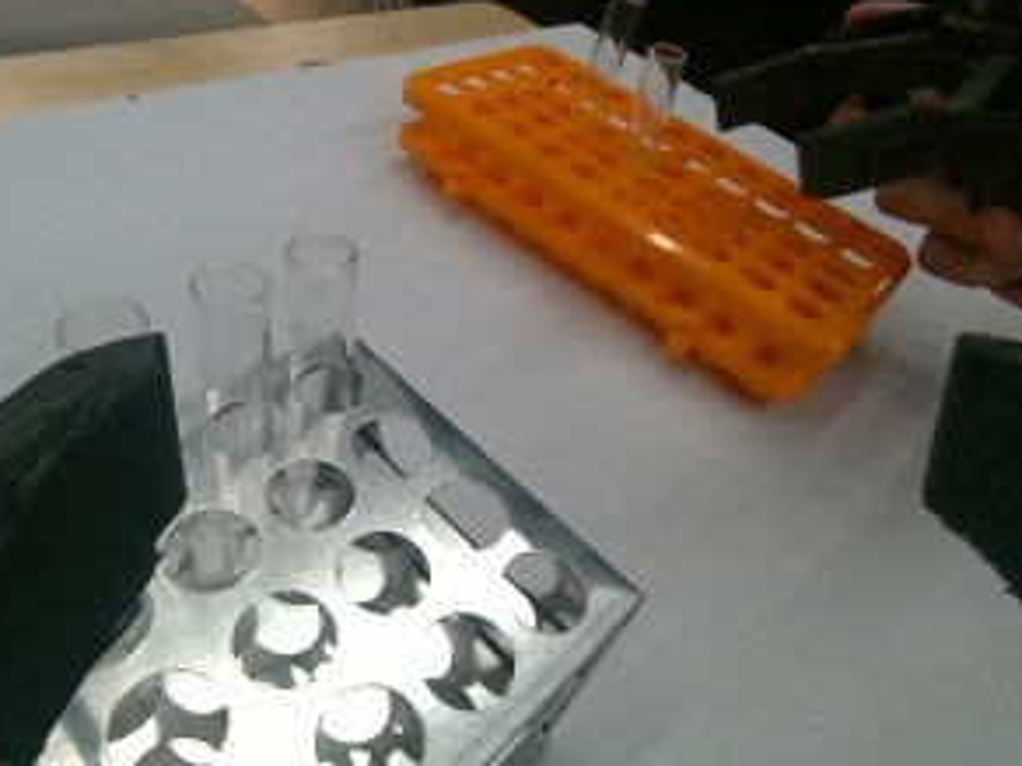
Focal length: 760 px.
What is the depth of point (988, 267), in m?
0.308
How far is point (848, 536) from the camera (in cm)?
28.8
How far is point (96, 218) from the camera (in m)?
0.327
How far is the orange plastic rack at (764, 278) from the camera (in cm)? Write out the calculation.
True size ~ 24.1 cm
Edge pixels: (406, 81), (856, 337)
Size in the image = sqrt((856 - 406)**2 + (337 - 81)**2) = 518 px
Depth = focal length * true size / size in the image = 760 * 24.1 / 518 = 35.4 cm
